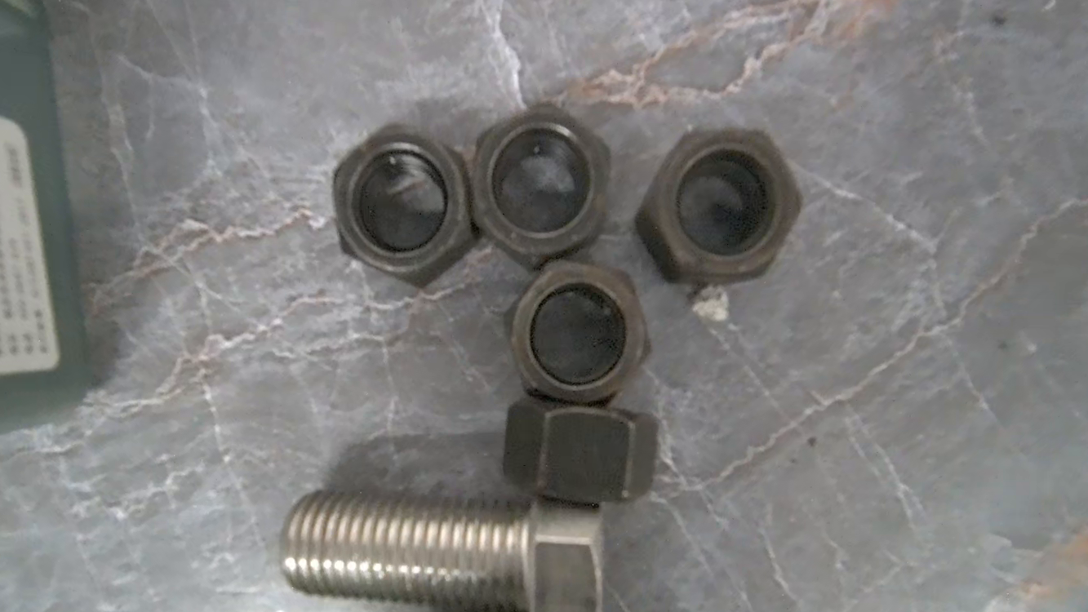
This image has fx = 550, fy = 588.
Query: Would tapping the silver screw located at (363, 545) from the left move it closer to the middle of the image?
Result: yes
Query: Should the camera pan right to bring the black nut located at (722, 202) to the centre of the shot?
Result: yes
Query: Looking from the camera, on which side of the black nut located at (722, 202) would you fail to find the silver screw located at (363, 545), left or right?
Result: right
